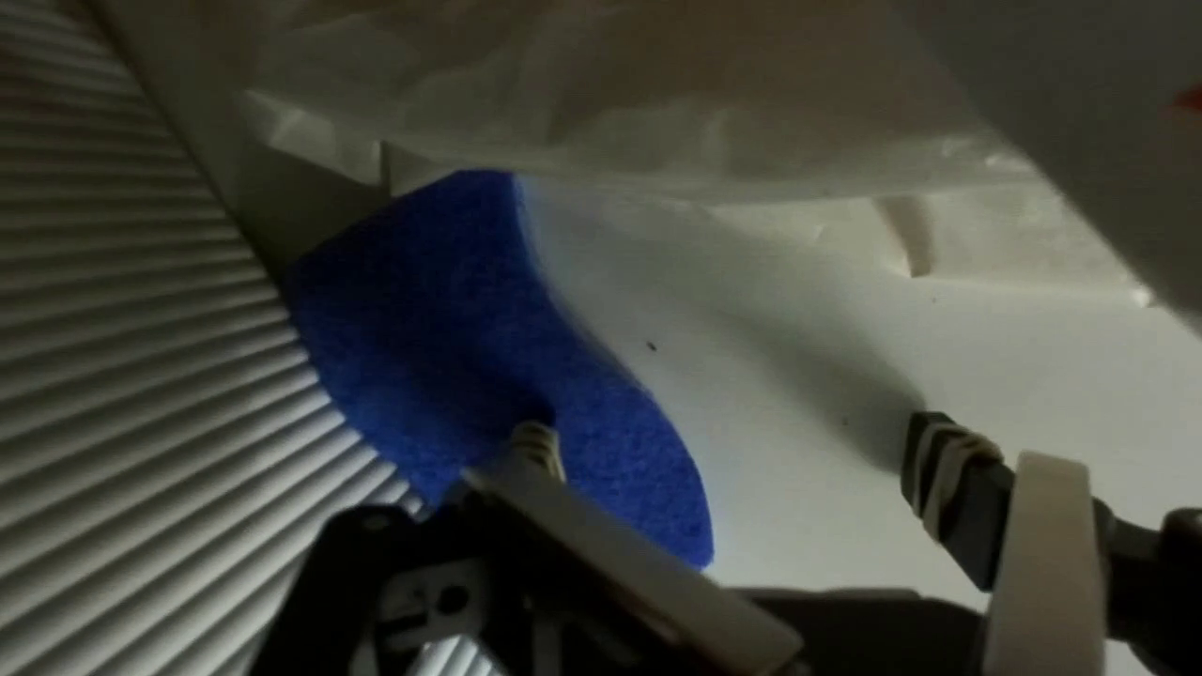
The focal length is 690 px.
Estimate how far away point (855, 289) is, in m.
0.159
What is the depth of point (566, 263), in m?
0.174
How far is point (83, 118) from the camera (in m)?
0.161
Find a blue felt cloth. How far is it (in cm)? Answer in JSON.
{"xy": [453, 358], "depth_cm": 15.9}
